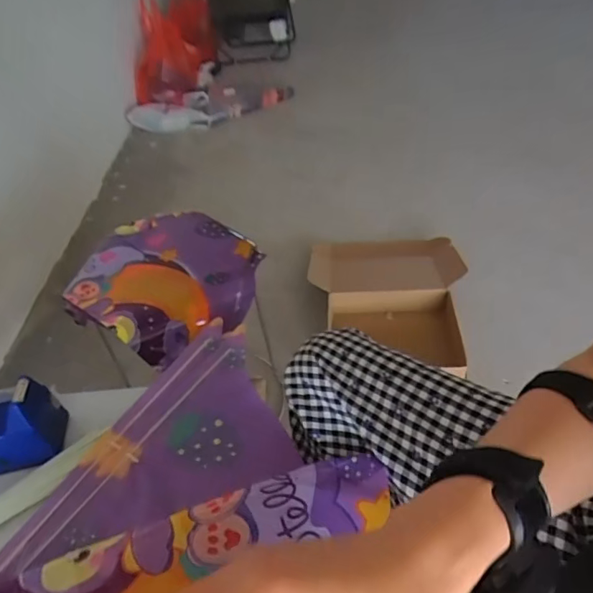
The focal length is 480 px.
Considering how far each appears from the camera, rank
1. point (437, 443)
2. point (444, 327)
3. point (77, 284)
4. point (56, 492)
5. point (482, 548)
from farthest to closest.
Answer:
point (444, 327)
point (77, 284)
point (56, 492)
point (437, 443)
point (482, 548)

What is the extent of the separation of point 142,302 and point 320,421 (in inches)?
16.09

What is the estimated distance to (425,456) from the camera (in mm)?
464

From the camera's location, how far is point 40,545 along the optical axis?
0.487 meters

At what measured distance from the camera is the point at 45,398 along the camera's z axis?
22.11 inches

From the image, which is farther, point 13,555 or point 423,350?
point 423,350

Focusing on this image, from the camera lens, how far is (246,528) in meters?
0.473

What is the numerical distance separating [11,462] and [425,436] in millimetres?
461

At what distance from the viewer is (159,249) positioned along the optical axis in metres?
0.964

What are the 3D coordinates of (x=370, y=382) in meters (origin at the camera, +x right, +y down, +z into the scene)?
(0.081, 0.095, 0.531)

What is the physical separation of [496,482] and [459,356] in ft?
4.254

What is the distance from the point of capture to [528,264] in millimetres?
1399

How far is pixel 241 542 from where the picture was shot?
0.468m

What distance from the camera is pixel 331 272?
1.622m

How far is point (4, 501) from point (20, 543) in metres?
0.057

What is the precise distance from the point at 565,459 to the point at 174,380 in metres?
0.462

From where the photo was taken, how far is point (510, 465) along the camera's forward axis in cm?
24.8

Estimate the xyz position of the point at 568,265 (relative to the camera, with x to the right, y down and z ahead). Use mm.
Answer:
(803, -90, 1420)

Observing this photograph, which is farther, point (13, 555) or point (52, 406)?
point (52, 406)

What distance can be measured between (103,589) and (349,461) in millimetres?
262

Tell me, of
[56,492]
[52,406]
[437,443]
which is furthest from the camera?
[52,406]

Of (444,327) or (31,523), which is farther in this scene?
(444,327)

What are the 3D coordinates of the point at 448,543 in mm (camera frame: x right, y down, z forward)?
(68, 111, 216)
